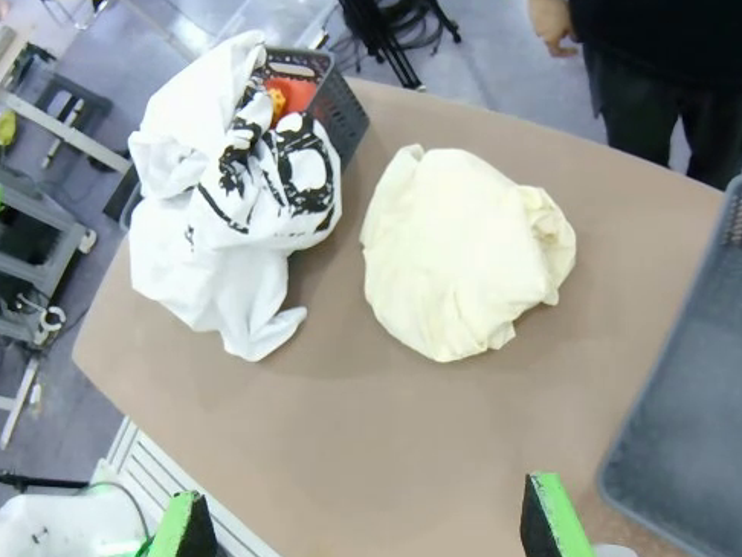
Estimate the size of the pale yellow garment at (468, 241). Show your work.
Real size ≈ 20.5 cm
Opposite edges: (414, 348), (502, 175)
Size in pixels = √((502 − 414)² + (348 − 175)²) = 194 px
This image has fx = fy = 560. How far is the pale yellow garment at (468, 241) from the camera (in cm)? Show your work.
Depth = focal length × real size / size in pixels = 560 × 20.5 / 194 = 59.2 cm
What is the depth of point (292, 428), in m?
0.651
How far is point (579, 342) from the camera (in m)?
0.541
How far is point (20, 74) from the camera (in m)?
2.869
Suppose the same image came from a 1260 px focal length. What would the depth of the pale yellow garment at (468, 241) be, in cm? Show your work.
Depth = focal length × real size / size in pixels = 1260 × 20.5 / 194 = 133.1 cm
